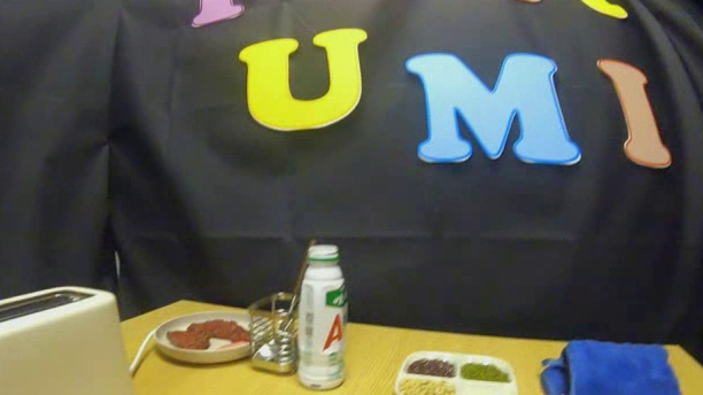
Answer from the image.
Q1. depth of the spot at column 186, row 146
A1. Estimated at 77.0cm.

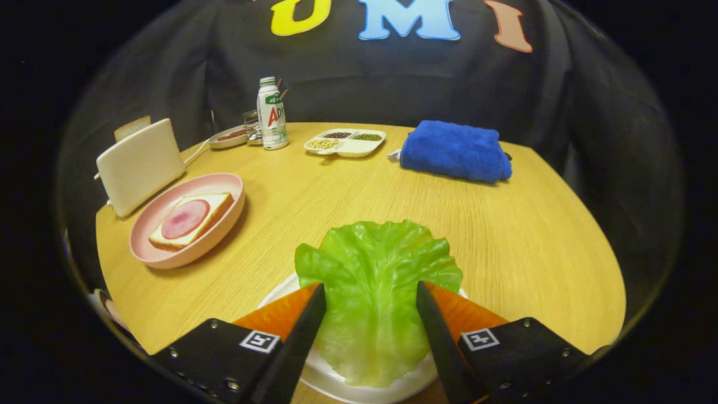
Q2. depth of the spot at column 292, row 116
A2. Estimated at 68.0cm.

